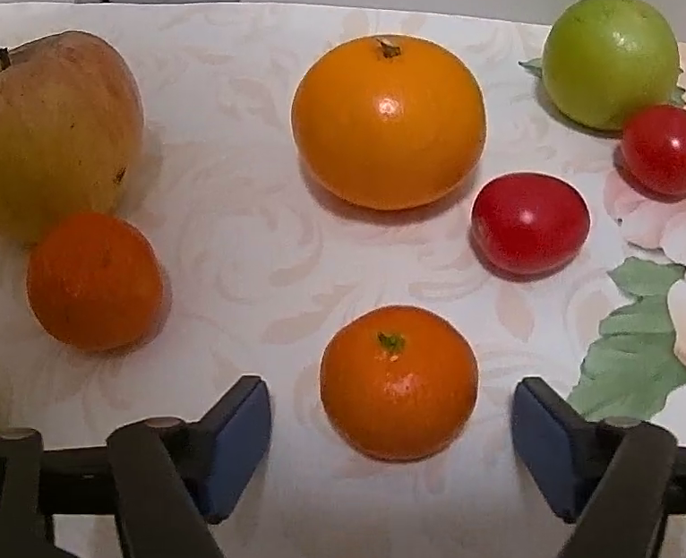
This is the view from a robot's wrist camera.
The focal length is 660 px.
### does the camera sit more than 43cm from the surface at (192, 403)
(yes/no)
No

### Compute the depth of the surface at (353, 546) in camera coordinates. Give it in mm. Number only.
148

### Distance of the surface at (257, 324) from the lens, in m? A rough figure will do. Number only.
0.19

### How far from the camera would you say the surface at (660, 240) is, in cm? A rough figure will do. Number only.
20

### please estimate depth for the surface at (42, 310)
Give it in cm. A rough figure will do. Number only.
17

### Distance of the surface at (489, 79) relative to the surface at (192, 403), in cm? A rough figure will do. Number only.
18

